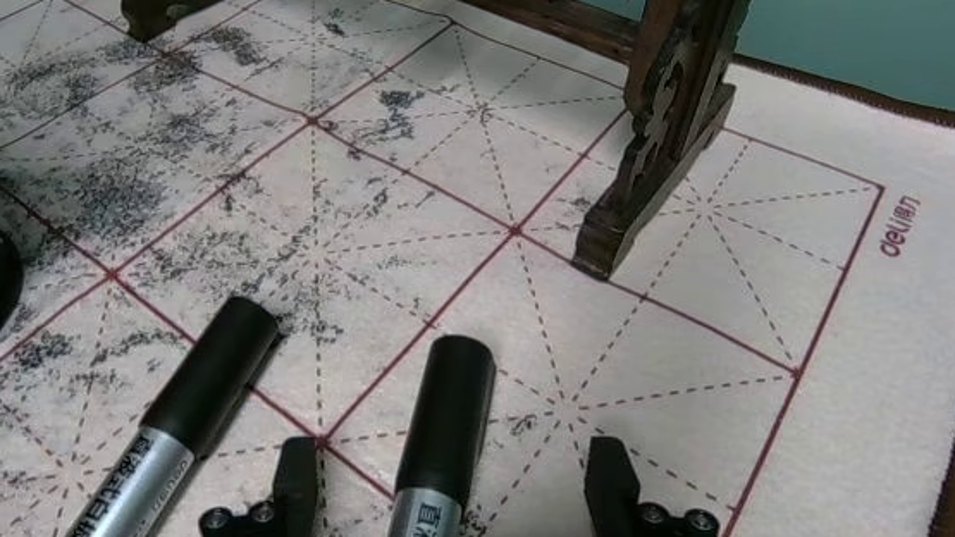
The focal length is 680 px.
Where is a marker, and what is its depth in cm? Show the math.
Pixel: (190, 415)
Edges: (110, 474), (164, 510)
Apparent size = sqrt((164 - 110)^2 + (510 - 474)^2) = 65 px
Real size: about 1.7 cm
Depth = focal length * real size / apparent size = 680 * 1.7 / 65 = 17.8 cm
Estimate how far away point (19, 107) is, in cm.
30.3
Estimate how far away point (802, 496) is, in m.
0.18
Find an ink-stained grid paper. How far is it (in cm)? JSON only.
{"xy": [381, 167], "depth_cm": 26.8}
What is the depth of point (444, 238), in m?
0.24
